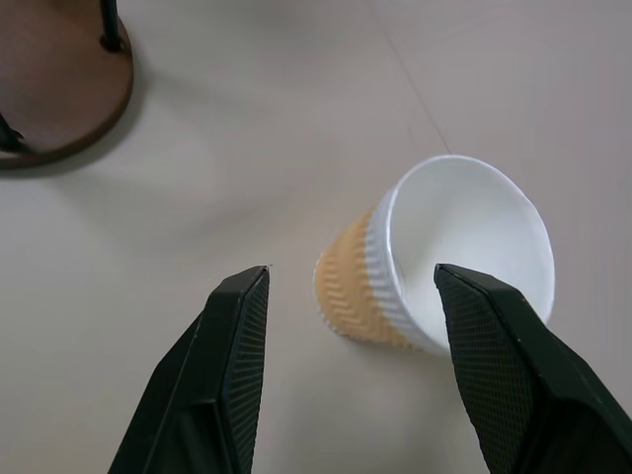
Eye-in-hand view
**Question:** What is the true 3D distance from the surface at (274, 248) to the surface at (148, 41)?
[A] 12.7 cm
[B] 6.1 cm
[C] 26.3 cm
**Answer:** [A] 12.7 cm

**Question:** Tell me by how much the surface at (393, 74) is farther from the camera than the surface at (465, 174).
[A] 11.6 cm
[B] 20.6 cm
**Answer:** [A] 11.6 cm

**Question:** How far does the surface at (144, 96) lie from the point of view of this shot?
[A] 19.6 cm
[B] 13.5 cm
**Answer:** [A] 19.6 cm

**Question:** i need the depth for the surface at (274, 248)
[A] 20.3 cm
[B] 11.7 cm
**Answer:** [A] 20.3 cm

